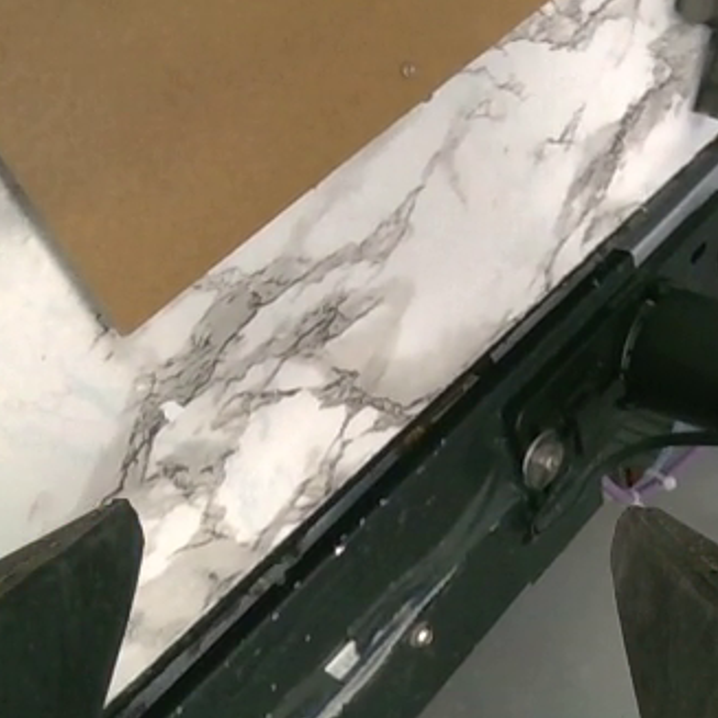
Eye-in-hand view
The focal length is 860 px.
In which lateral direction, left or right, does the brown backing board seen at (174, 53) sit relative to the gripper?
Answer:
left
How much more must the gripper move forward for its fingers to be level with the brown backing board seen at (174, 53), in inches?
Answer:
4.9
